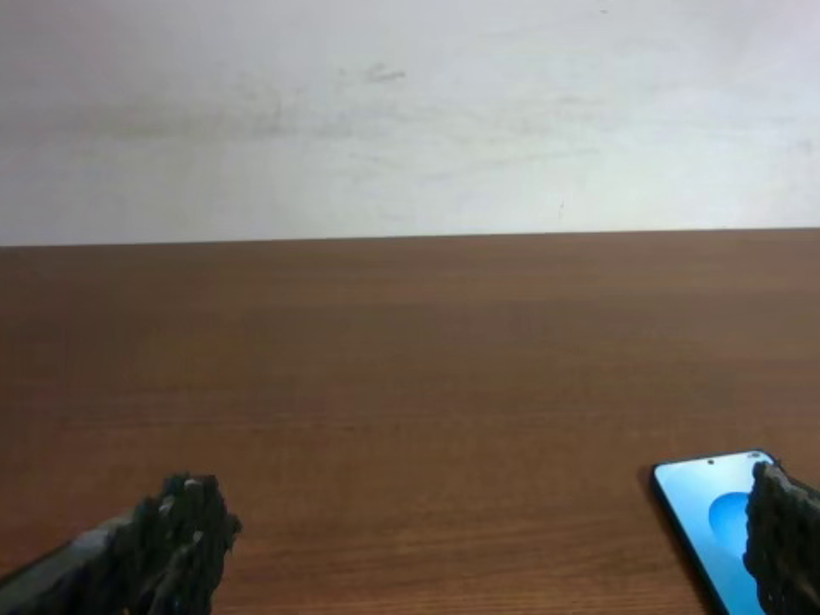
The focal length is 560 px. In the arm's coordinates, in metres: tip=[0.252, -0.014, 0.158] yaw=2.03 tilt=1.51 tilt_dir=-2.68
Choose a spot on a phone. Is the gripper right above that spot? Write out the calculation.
Phone: at (714, 509)
Spot straight below the gripper: below the picture
Offset right in the picture ≈ 0.120 m
Offset up in the picture ≈ 0.135 m
Picture right, in the arm's axes = (cos(yaw), sin(yaw)) = (cos(2.03), sin(2.03)) = (-0.443, 0.896)
Picture up, in the arm's axes = (-sin(yaw), cos(yaw)) = (-0.896, -0.443)
Move = offset right × picture right + offset up × picture up = 0.120 × (-0.443, 0.896) + 0.135 × (-0.896, -0.443) = (-0.174, 0.048) m
Goal = tip + move = (0.252, -0.014) + (-0.174, 0.048) = (0.078, 0.034) m
Distance to move = √((-0.174)² + 0.048²) = 0.180 m
Lined up (within 0.02 m)? 0.180 ≥ 0.02, so no
